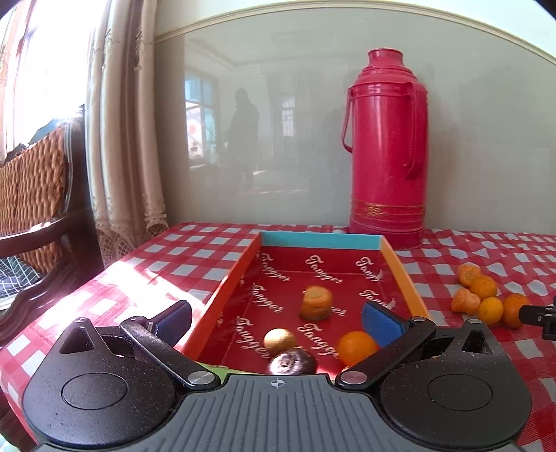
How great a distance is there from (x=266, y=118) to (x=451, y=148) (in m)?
0.427

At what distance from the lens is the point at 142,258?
41.1cm

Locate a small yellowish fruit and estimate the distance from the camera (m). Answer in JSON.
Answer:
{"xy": [279, 341], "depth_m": 0.195}

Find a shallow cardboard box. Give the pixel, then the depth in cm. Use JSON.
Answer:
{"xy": [398, 266], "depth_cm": 24.4}

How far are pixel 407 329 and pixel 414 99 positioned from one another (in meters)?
0.345

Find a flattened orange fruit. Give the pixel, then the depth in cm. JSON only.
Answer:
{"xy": [315, 301], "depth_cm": 24.8}

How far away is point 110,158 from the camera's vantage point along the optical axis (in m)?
0.488

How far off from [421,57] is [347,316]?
569 millimetres

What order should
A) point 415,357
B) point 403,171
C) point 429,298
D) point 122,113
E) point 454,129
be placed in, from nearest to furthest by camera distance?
point 415,357 < point 429,298 < point 403,171 < point 454,129 < point 122,113

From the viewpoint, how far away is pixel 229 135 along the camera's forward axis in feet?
1.874

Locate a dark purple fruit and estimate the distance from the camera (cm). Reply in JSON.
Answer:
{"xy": [290, 361], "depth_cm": 16.9}

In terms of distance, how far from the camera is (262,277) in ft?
1.115

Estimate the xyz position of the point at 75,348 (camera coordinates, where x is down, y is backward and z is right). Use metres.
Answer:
(0.040, -0.067, -0.074)

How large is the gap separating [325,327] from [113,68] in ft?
2.232

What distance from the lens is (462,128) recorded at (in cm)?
43.9

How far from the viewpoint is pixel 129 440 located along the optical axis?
34 millimetres

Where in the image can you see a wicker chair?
[34, 194]

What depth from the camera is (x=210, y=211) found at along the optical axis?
25.32 inches

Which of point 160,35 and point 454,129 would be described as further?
point 160,35

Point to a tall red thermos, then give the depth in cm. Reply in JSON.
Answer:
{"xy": [386, 150], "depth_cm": 36.8}

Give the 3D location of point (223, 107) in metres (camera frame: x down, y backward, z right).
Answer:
(-0.314, -0.550, -0.128)

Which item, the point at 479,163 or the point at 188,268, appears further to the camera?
the point at 479,163

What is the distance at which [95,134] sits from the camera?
471 millimetres
